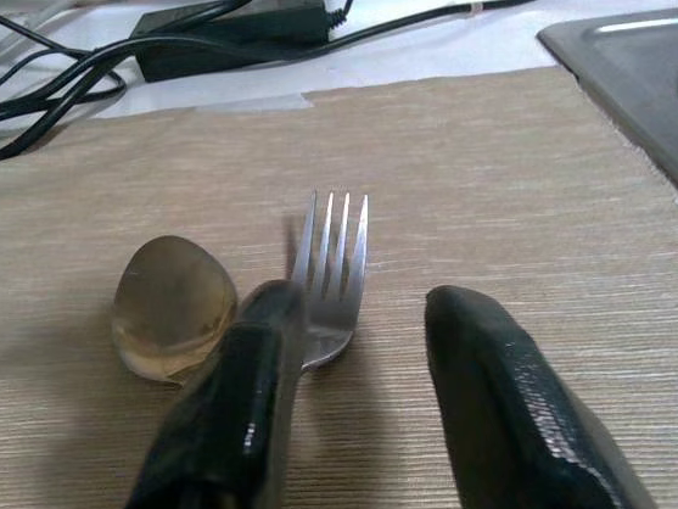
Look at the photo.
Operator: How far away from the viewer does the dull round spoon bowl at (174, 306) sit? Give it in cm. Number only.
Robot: 16.0
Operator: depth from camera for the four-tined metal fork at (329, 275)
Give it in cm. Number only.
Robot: 16.8
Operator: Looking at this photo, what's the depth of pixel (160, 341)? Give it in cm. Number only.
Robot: 15.0
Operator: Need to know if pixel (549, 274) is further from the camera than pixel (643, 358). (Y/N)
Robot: Y
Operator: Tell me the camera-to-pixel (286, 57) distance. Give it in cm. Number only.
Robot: 32.9
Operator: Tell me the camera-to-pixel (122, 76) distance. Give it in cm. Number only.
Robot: 33.7
